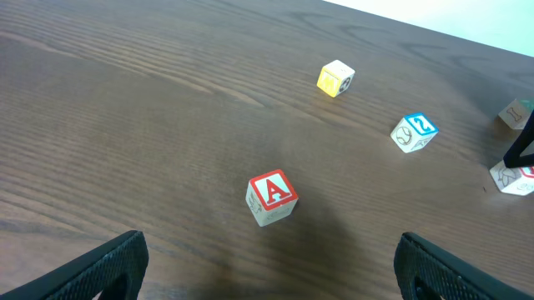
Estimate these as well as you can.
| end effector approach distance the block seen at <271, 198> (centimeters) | 9.7 |
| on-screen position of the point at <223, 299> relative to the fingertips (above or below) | below |
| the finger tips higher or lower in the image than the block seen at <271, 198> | lower |
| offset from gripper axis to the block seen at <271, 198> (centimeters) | 0.3 right, 5.1 down |
